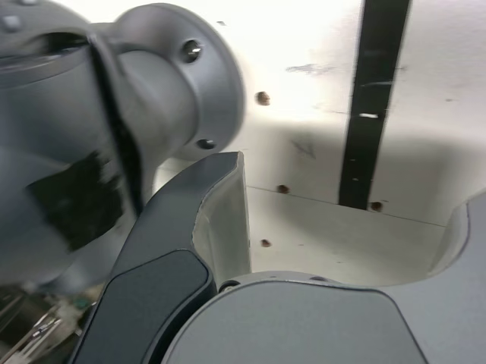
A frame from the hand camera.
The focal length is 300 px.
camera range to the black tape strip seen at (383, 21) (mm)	136
